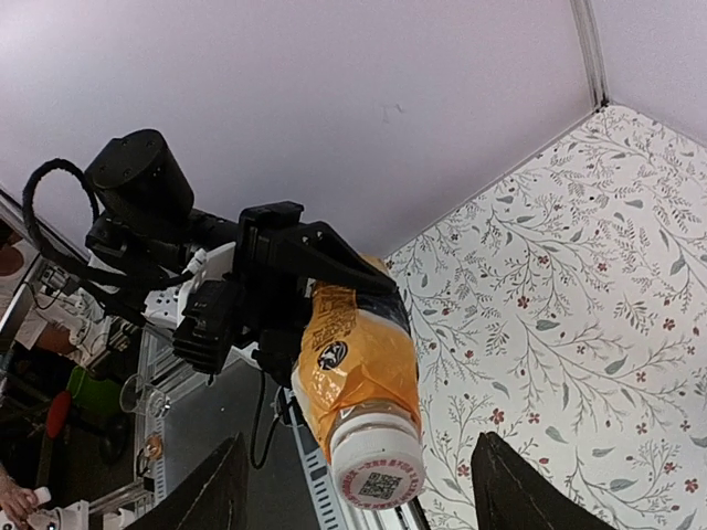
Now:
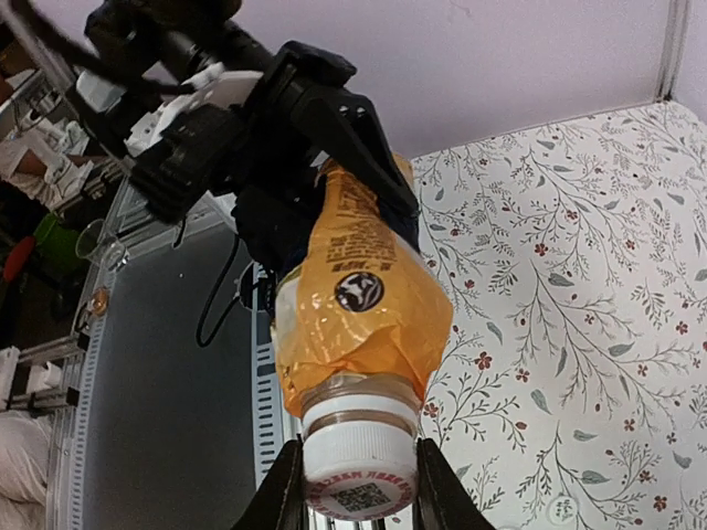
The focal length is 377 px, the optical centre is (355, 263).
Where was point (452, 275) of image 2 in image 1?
[452, 351]
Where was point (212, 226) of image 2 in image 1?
[234, 362]
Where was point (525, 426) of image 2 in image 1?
[547, 460]
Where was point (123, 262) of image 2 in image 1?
[166, 407]
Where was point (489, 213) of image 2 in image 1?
[471, 284]
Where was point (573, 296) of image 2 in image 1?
[562, 334]
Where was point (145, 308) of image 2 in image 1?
[198, 444]
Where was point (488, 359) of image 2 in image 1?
[501, 413]
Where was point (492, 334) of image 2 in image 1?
[498, 391]
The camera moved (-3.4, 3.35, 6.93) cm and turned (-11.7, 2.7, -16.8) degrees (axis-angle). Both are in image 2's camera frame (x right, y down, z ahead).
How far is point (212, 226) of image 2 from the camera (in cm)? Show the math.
Match in image 1: (234, 362)
Lens distortion: too large to triangulate
Estimated depth ~ 64.0 cm
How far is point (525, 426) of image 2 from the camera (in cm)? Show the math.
Match in image 1: (547, 460)
Lens distortion: too large to triangulate
Estimated depth ~ 32.7 cm
